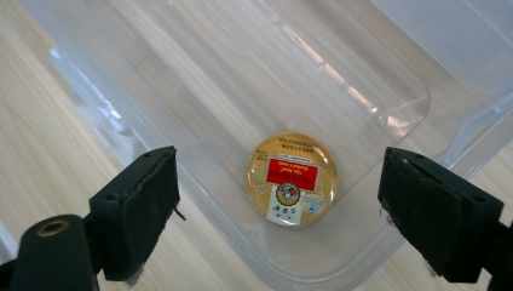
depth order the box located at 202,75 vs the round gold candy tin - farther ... the box
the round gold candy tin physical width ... 6.6 centimeters
